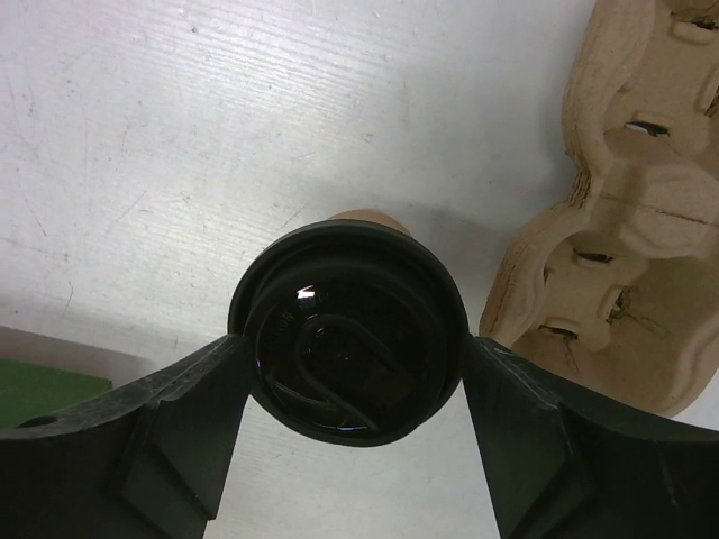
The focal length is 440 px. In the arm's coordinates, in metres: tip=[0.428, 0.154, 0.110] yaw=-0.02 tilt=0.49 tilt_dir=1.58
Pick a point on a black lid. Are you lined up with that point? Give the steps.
Black lid: at (351, 311)
Going straight down, the gripper lands at: (348, 323)
Gap right in the picture ≈ 0.001 m
Gap up in the picture ≈ 0.006 m
Picture right, in the arm's axes = (cos(yaw), sin(yaw)) = (cos(-0.02), sin(-0.02)) = (1.000, -0.020)
Picture up, in the arm's axes = (-sin(yaw), cos(yaw)) = (0.020, 1.000)
Move = gap right × picture right + gap up × picture up = 0.001 × (1.000, -0.020) + 0.006 × (0.020, 1.000) = (0.001, 0.006) m
New position = tip + move = (0.428, 0.154) + (0.001, 0.006) = (0.429, 0.160) m
Length of the move = √(0.001² + 0.006²) = 0.006 m
Lined up (within 0.02 m)? 0.006 < 0.02, so yes
